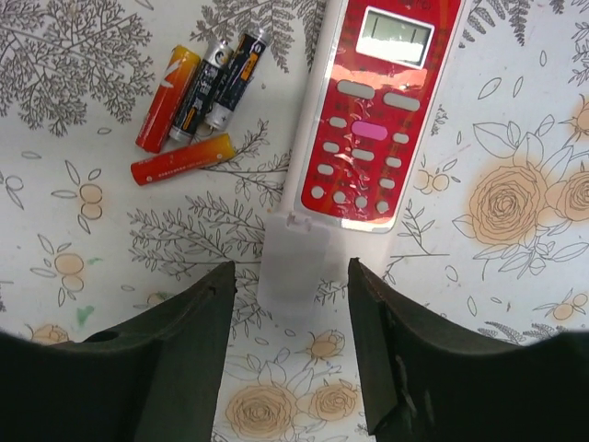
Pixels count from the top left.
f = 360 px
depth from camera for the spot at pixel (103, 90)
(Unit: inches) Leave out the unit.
5.8
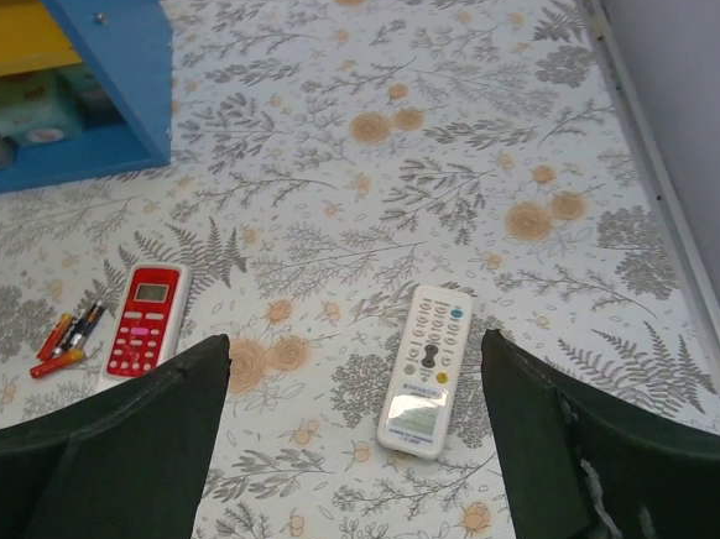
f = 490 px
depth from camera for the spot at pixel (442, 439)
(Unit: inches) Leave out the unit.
13.5
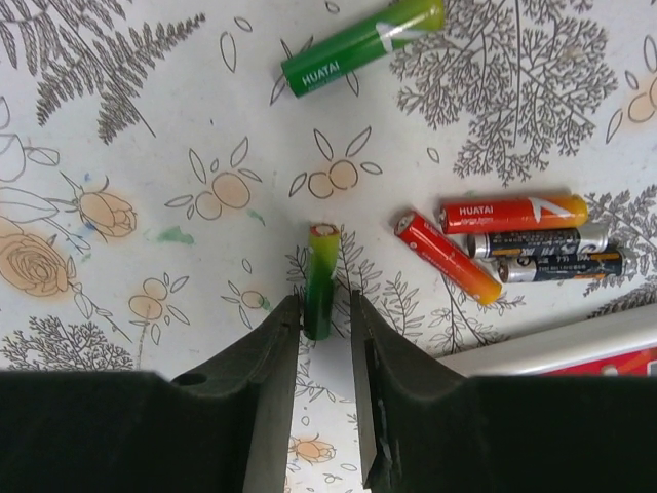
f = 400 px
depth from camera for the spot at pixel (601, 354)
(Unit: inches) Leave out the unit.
5.5
